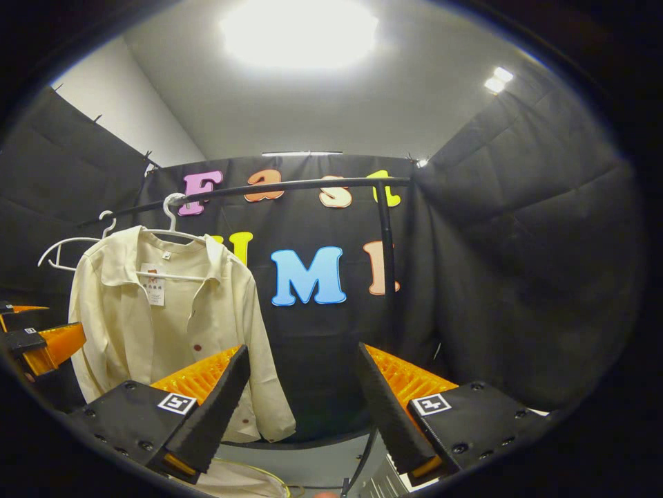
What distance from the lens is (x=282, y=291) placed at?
970 mm

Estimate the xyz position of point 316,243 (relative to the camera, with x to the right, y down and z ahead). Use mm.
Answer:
(-71, -28, 1063)

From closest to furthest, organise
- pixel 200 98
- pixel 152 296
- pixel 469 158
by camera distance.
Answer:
pixel 152 296 < pixel 469 158 < pixel 200 98

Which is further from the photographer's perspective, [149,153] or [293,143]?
[293,143]

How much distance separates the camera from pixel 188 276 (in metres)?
0.36

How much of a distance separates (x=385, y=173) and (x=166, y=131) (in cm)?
240.8

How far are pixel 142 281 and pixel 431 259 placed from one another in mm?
1166

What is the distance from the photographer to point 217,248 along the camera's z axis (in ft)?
1.28

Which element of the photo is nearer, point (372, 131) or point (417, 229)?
point (417, 229)

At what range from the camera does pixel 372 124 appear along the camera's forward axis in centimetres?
219.9

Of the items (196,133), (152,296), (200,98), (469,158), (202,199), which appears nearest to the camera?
(152,296)

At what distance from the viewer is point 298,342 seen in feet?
2.96

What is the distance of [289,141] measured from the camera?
2.47m

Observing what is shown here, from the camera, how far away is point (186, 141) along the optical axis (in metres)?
2.06

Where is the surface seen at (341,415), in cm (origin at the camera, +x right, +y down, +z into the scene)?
(8.3, 92.7, 80.9)

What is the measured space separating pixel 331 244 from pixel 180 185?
99.0cm

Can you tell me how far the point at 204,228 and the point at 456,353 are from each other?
142.3cm

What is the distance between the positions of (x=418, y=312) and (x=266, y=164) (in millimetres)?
1235

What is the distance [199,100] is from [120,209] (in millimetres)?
1695

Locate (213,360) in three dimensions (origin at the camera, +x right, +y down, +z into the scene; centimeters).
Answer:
(-7.2, 7.9, 10.7)

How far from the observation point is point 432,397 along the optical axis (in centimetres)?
6.8

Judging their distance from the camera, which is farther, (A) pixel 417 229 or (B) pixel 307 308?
(A) pixel 417 229

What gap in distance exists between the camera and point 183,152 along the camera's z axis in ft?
6.80
